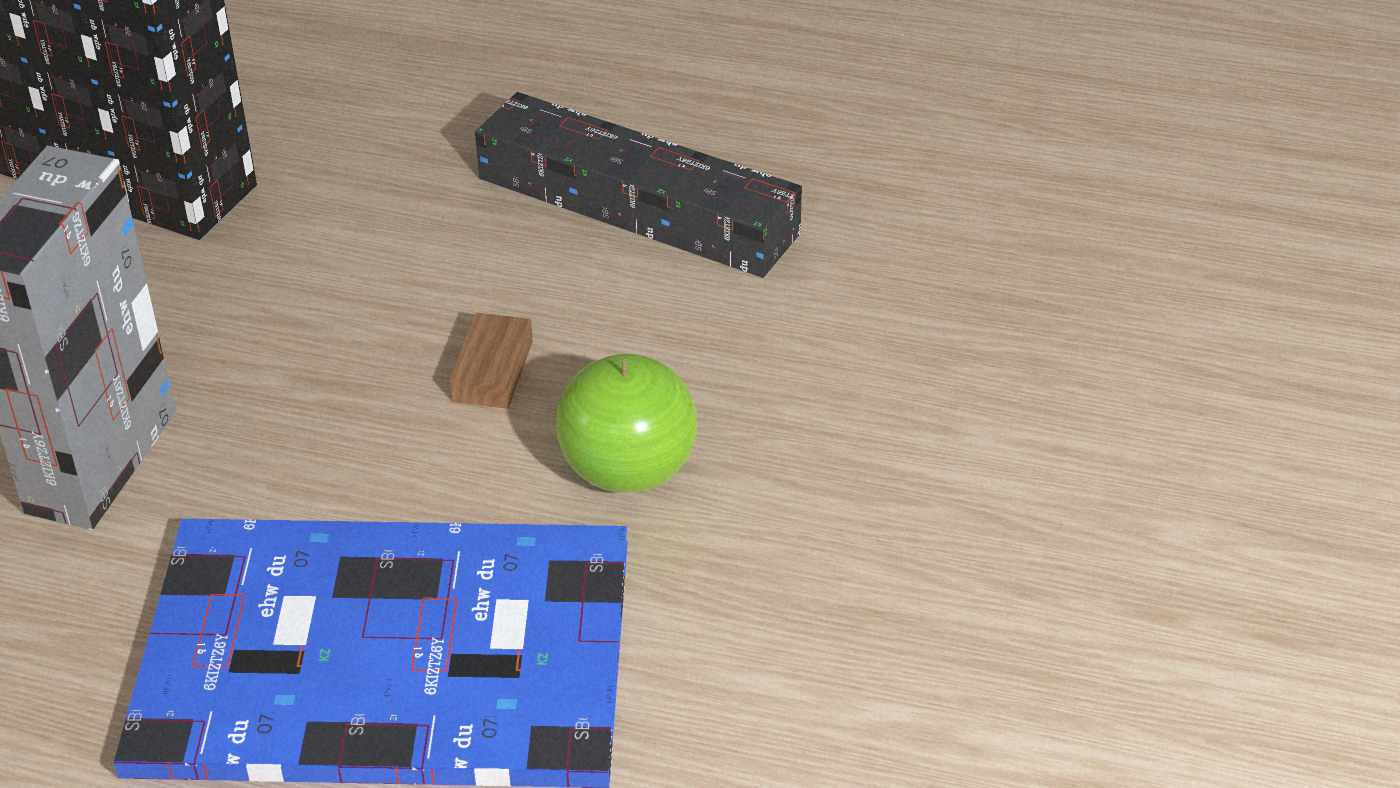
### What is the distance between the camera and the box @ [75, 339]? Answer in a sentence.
From the viewpoint of this photo, the box @ [75, 339] is 1096 mm away.

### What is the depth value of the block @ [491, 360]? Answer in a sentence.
The range from the camera to the block @ [491, 360] is 1222 mm.

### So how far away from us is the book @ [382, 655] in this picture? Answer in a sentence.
The distance between the lens and the book @ [382, 655] is 1075 mm.

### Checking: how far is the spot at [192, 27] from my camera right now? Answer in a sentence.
From the viewpoint of this photo, the spot at [192, 27] is 1256 mm away.

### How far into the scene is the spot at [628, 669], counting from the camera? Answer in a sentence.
In this image, the depth of the spot at [628, 669] is roughly 1083 mm.

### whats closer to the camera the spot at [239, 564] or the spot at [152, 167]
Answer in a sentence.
Checking the spot at [239, 564] against the spot at [152, 167], the one with less depth is the spot at [239, 564].

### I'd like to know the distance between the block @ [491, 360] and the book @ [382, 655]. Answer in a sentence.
Taking depth into account, the block @ [491, 360] and the book @ [382, 655] are 210 mm apart.

